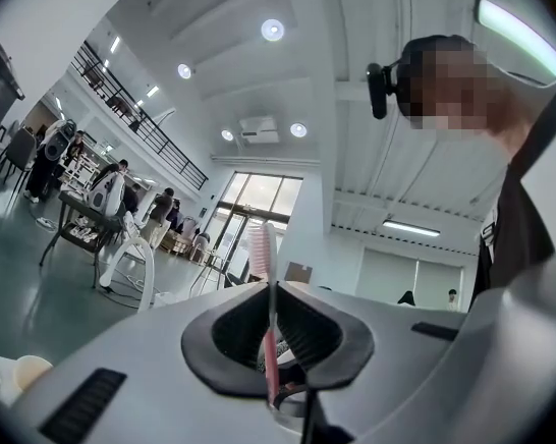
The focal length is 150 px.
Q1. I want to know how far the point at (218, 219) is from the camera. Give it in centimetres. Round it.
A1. 612cm.

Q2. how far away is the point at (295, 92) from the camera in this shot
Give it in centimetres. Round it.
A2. 375cm.

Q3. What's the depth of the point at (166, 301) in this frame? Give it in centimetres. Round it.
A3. 112cm.

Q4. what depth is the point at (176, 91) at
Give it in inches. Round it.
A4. 161in.

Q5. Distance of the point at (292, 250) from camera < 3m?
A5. No.

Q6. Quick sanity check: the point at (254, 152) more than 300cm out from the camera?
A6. Yes.

